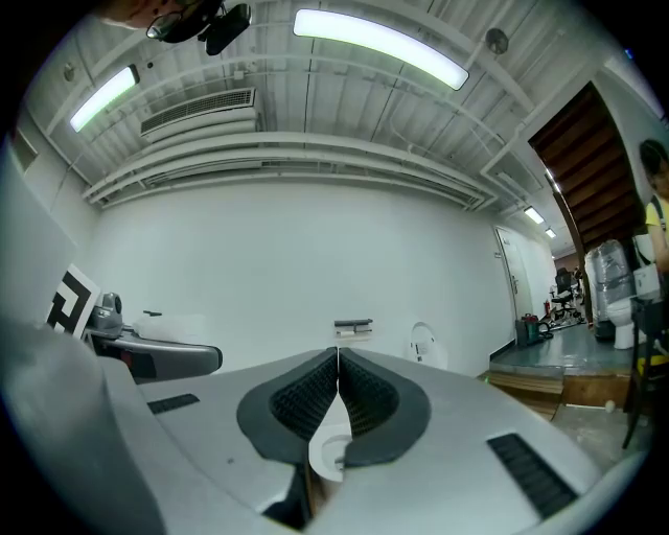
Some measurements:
Depth comparison of the spot at pixel <194, 225> and the spot at pixel <383, 184>: the farther is the spot at pixel <383, 184>.
When the spot at pixel <457, 270> and the spot at pixel <264, 243> are compared by distance to the camera, the closer is the spot at pixel <264, 243>.
Between the spot at pixel <218, 304> and the spot at pixel <427, 209>, the lens is nearest to the spot at pixel <218, 304>.
The distance between the lens and the spot at pixel <473, 357> is 1.5 metres.
The distance separating the spot at pixel <218, 304> and the spot at pixel <457, 270> is roughly 2.8 metres.
A string stretched from the spot at pixel <264, 243> to the spot at pixel <194, 225> would measure 0.9 metres.
